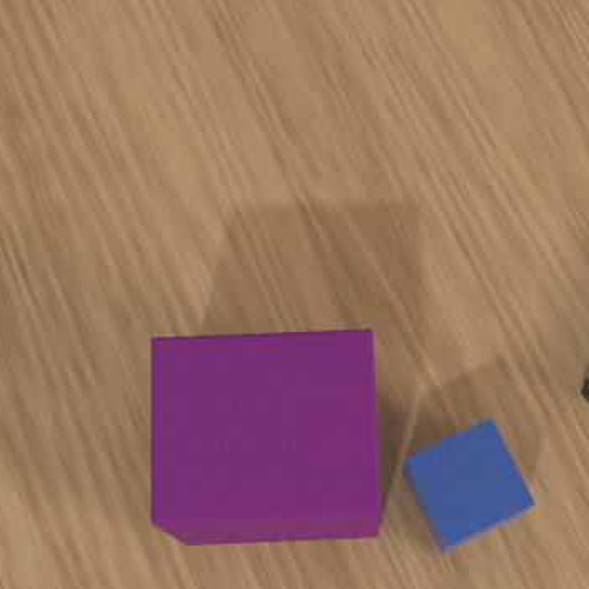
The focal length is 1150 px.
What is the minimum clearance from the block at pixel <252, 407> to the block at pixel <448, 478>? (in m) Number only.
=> 0.010
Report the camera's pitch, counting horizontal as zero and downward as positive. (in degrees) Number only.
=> 72
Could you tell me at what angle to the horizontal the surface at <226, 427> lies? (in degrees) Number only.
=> 0
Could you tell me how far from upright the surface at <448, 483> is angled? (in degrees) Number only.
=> 90
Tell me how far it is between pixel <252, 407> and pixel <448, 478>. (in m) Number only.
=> 0.076
